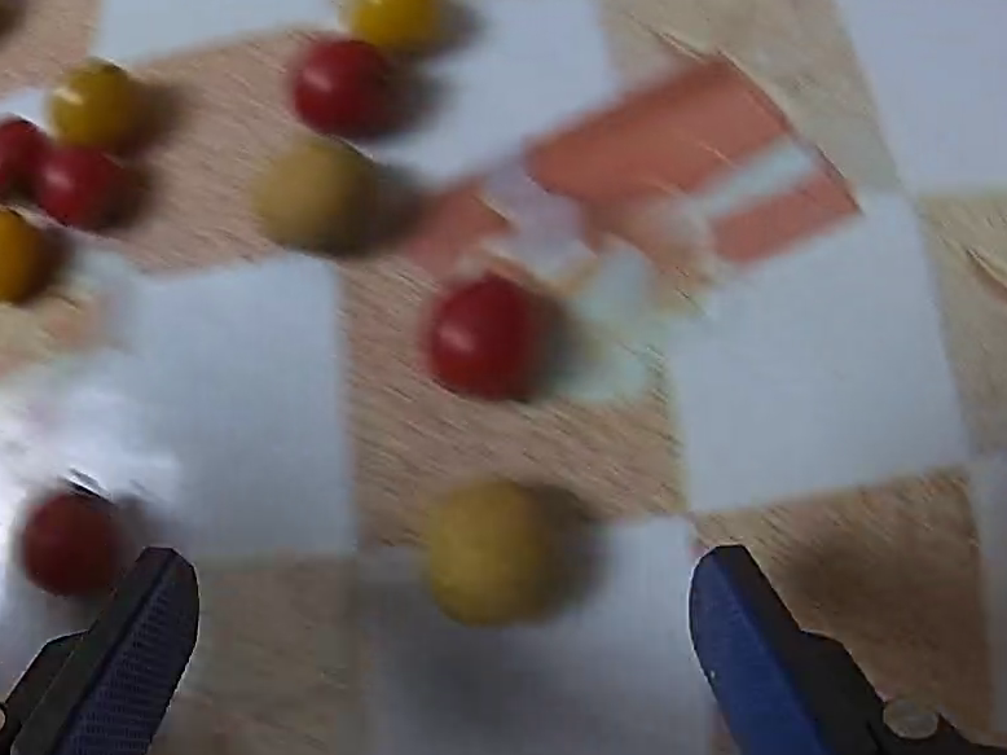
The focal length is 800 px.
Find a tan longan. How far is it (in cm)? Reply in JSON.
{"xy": [491, 552], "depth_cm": 13.2}
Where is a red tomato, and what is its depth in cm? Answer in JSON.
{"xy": [70, 541], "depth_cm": 14.4}
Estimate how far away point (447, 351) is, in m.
0.147
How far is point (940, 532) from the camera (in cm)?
14.3
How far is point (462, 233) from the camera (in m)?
0.170
